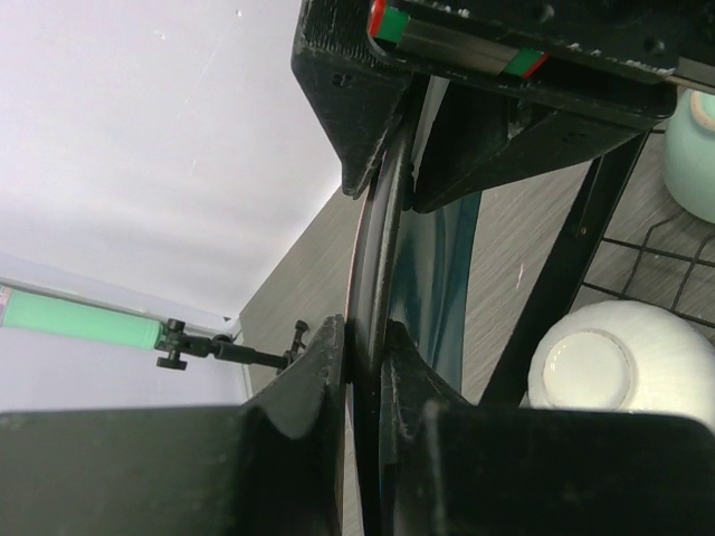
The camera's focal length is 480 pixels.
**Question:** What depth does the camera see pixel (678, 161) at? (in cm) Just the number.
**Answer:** 30.0

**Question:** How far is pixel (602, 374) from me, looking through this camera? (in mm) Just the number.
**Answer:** 269

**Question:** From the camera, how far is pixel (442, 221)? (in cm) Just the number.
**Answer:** 17.1

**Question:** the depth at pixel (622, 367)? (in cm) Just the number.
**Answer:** 26.2

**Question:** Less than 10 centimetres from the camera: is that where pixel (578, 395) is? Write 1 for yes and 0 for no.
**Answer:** 0

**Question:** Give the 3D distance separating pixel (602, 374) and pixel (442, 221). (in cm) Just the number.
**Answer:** 16.5

